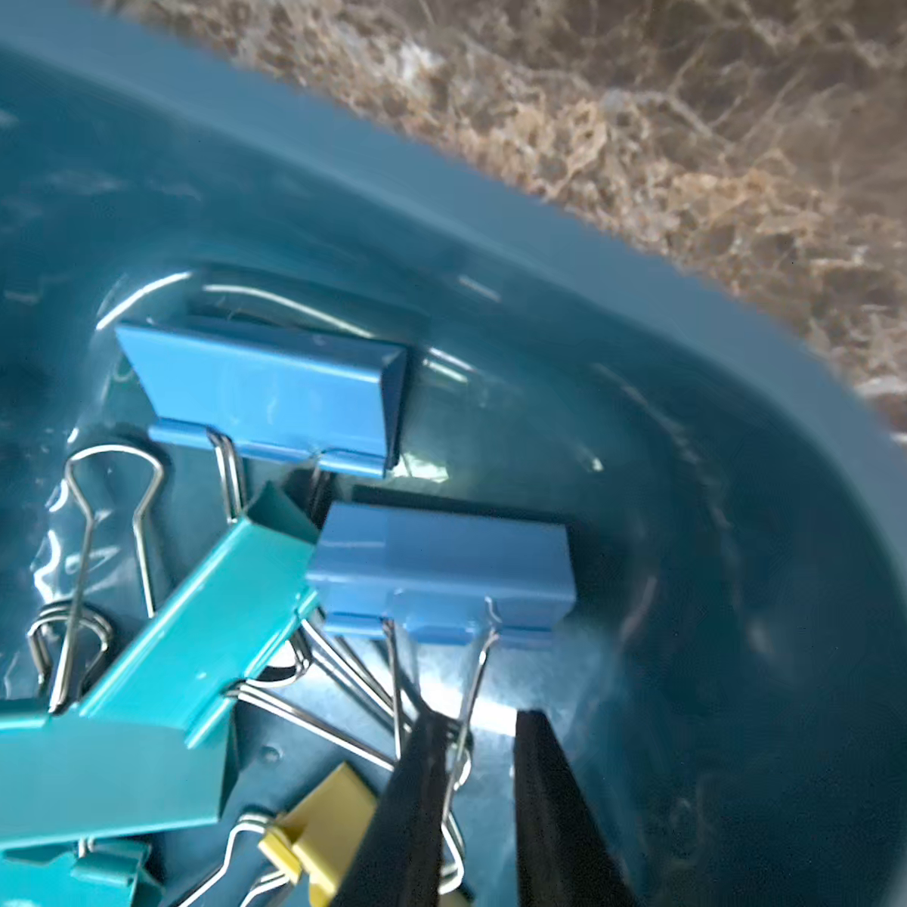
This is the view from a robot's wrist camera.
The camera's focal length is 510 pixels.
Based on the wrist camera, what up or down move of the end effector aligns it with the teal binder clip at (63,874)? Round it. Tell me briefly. Offset is 2 in down.
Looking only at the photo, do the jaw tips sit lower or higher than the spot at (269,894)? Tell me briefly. In the photo, the jaw tips appear higher than the spot at (269,894).
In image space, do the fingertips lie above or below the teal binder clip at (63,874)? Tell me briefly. In the frame, the fingertips are above the teal binder clip at (63,874).
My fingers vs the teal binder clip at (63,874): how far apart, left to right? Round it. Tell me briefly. Should be 4 in left.
